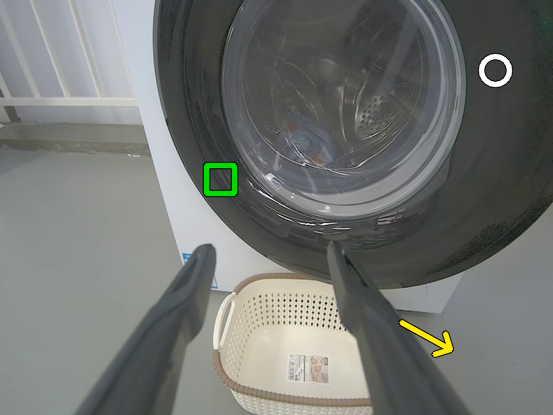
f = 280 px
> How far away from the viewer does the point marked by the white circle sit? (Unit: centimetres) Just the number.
29.3
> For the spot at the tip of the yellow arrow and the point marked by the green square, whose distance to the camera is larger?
spot at the tip of the yellow arrow
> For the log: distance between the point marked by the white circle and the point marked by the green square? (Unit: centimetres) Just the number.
37.9
